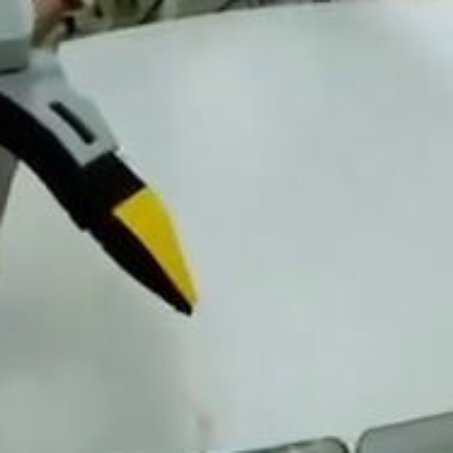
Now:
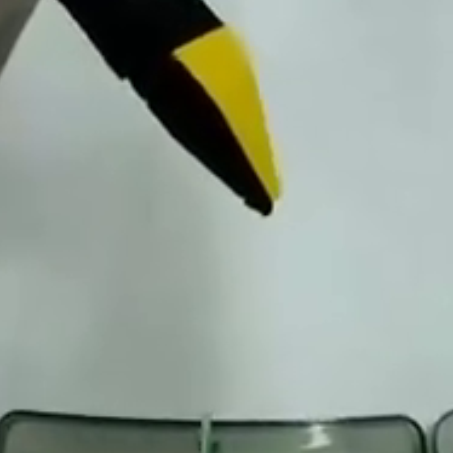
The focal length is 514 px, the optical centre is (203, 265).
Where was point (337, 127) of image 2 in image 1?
[275, 233]
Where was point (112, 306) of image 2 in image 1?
[115, 399]
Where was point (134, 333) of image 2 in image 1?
[134, 416]
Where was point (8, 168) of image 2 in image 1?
[16, 302]
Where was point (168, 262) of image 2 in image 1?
[153, 361]
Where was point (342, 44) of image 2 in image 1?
[274, 160]
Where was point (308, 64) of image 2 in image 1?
[247, 183]
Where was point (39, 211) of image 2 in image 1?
[47, 334]
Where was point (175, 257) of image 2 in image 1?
[158, 356]
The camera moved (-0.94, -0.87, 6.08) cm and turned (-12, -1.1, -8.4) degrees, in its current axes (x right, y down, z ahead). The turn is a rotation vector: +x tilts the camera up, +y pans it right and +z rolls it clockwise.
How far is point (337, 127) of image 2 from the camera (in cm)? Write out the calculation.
Same point in image 1: (275, 233)
Lens distortion: too large to triangulate
Estimated depth ≈ 24.6 cm
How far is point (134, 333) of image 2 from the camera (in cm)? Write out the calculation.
Same point in image 1: (134, 416)
Lens distortion: too large to triangulate
Estimated depth ≈ 19.0 cm
